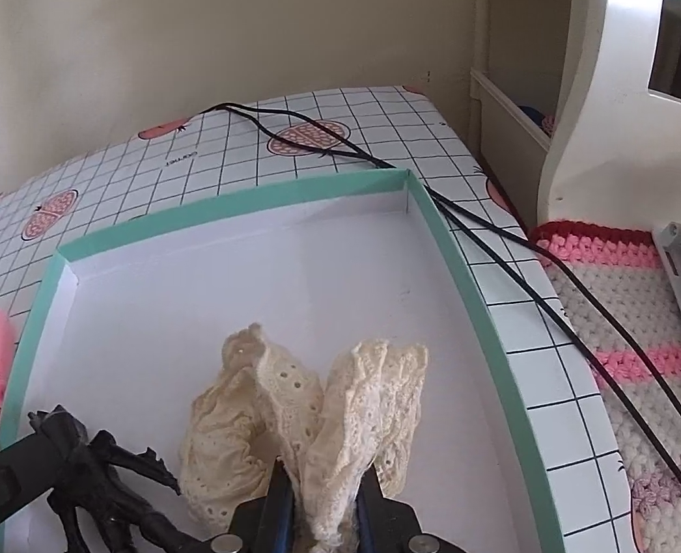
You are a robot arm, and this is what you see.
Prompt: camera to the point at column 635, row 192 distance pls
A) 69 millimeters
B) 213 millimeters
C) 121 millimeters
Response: B

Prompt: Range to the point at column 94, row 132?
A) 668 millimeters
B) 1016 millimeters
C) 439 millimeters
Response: C

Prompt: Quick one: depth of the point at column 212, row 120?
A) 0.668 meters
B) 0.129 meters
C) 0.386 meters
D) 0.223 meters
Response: C

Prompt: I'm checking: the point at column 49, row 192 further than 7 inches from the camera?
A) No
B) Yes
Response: B

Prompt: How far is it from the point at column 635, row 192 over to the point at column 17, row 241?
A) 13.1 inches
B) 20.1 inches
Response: B

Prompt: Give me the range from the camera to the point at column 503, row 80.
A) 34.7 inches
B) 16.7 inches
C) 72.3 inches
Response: B

